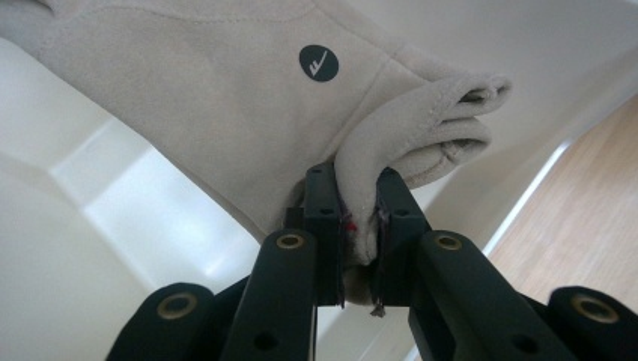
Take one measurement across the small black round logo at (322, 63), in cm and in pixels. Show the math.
True span ~ 1.7 cm
Opposite edges: (300, 63), (337, 63)
Span in the image = 337 - 300 = 37 px
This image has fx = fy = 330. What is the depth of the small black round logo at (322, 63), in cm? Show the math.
Distance from the camera = focal length * true span / span in the image = 330 * 1.7 / 37 = 15.2 cm
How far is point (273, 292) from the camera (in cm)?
5.7
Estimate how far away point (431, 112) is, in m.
0.105
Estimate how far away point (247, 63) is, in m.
0.141
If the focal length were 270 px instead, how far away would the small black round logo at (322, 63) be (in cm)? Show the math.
Distance from the camera = focal length * true span / span in the image = 270 * 1.7 / 37 = 12.4 cm
